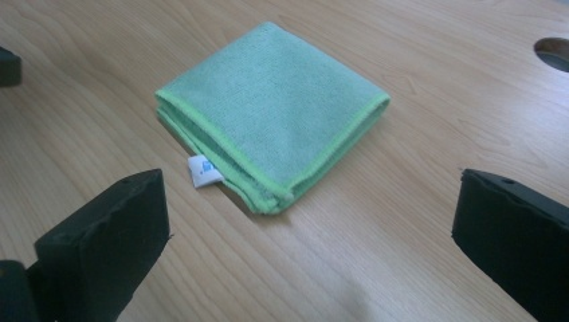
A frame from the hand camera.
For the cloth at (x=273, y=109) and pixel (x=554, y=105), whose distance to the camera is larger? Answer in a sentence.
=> Comparing pixel (x=554, y=105) and the cloth at (x=273, y=109), the more distant object is pixel (x=554, y=105).
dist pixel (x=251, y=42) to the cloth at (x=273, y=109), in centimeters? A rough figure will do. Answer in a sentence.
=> The straight-line distance between pixel (x=251, y=42) and the cloth at (x=273, y=109) is 7 cm.
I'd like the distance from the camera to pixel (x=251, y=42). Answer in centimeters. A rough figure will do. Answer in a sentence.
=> The camera is separated from pixel (x=251, y=42) by 22 cm.
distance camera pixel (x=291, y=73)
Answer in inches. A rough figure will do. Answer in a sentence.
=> The z-distance from the camera to pixel (x=291, y=73) is 8 in.
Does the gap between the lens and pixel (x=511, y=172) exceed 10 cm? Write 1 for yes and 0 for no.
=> 1
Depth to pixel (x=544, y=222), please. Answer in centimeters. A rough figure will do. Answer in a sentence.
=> Pixel (x=544, y=222) lies at roughly 6 cm from the camera.
